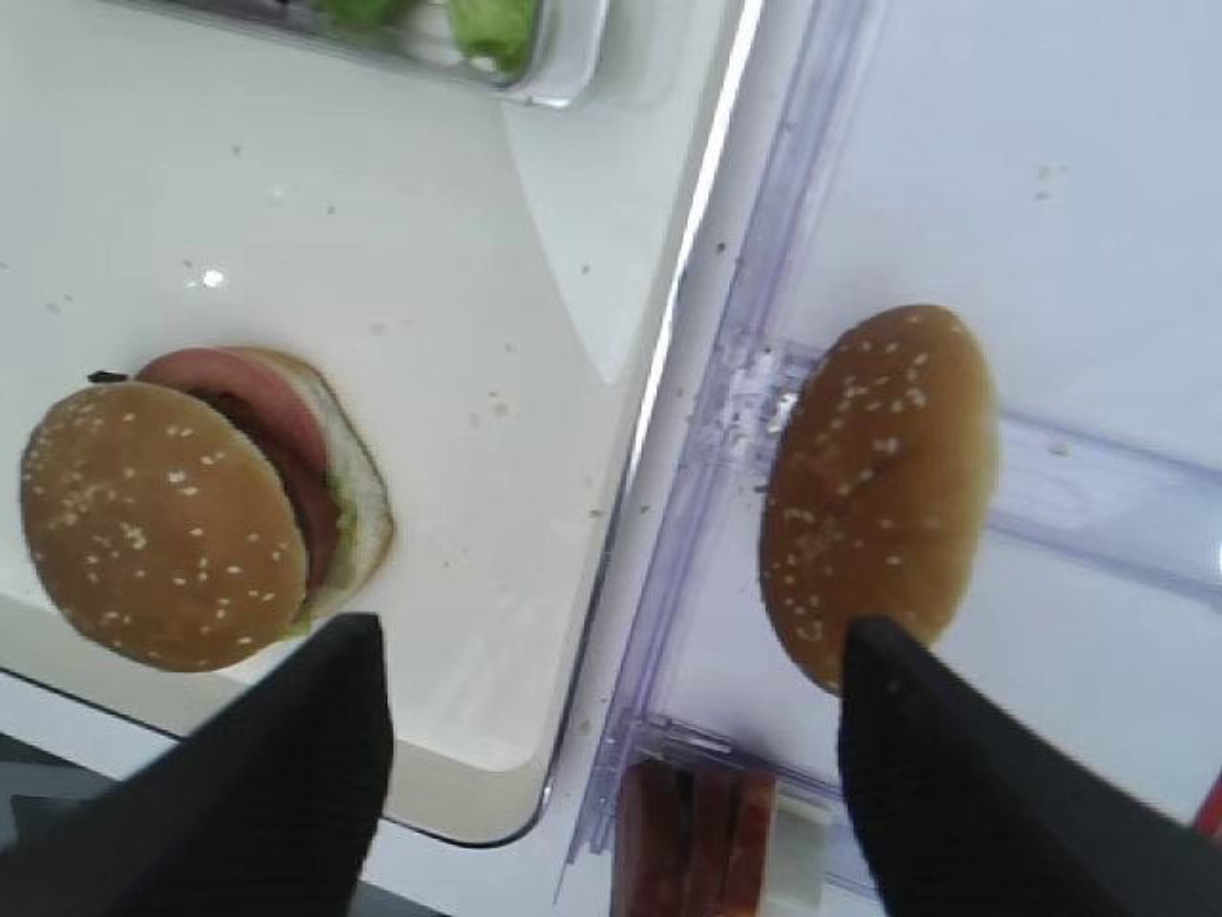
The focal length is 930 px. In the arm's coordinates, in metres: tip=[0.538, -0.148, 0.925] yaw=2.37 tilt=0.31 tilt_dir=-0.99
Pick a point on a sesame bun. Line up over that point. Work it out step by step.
Sesame bun: pixel (884, 472)
Where the gripper would land: (774, 392)
Gap right in the image ≈ 0.030 m
Gap up in the image ≈ 0.006 m (measured parallel to the ground, though from here the point appears below the landing spot)
Image right, in the arm's axes = (cos(yaw), sin(yaw)) = (cos(2.37), sin(2.37)) = (-0.717, 0.697)
Image up, in the arm's axes = (-sin(yaw), cos(yaw)) = (-0.697, -0.717)
Move = gap right · image right + gap up · image up = 0.030 · (-0.717, 0.697) + 0.006 · (-0.697, -0.717) = (-0.026, 0.017) m
Target = tip + move = (0.538, -0.148) + (-0.026, 0.017) = (0.512, -0.131) m
Length of the move = √((-0.026)² + 0.017²) = 0.031 m
Already lined up (within 0.02 m)? 0.031 ≥ 0.02, so no
